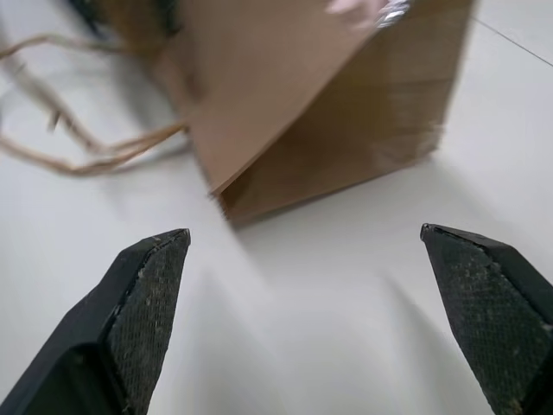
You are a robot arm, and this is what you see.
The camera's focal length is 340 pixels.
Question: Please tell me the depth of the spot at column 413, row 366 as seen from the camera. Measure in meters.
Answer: Approximately 0.112 m

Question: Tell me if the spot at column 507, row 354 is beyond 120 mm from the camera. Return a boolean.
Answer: False

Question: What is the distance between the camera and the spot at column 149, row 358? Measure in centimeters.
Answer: Approximately 7.3 cm

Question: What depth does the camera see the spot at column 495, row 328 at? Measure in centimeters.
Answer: Approximately 6.9 cm

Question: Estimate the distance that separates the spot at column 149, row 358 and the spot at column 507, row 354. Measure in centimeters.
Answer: Approximately 7.2 cm

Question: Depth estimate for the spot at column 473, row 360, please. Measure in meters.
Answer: Approximately 0.077 m

